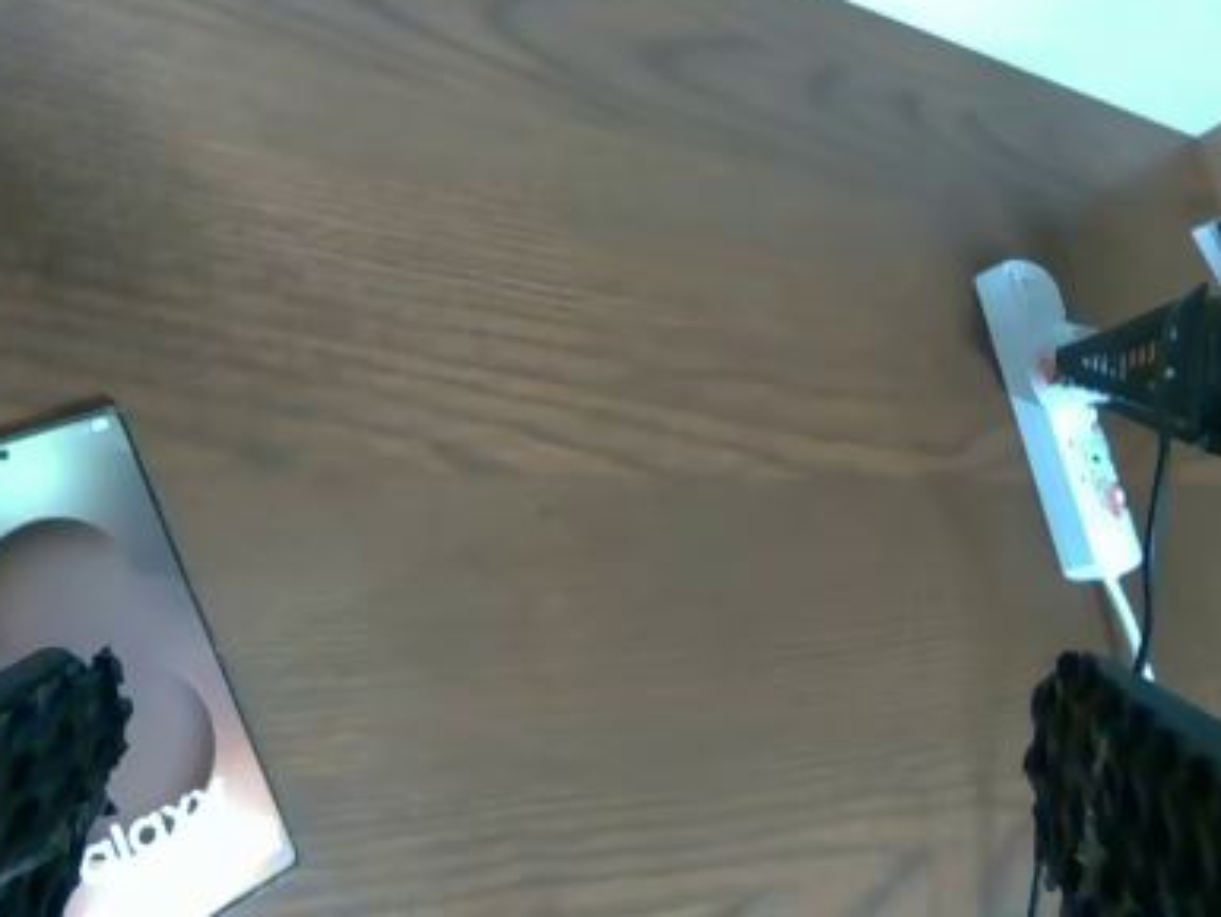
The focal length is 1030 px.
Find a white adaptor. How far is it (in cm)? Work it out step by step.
Position in the image: (1073, 471)
Opposite edges: (1019, 262), (1114, 581)
Span in pixels = √((1114 − 1019)² + (581 − 262)²) = 333 px
Actual span ≈ 20.7 cm
Depth = focal length × actual span / span in pixels = 1030 × 20.7 / 333 = 64.0 cm
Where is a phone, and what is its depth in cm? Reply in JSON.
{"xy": [17, 515], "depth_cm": 31.9}
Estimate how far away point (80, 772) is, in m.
0.099
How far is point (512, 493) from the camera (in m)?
0.432
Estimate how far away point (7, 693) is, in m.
0.085
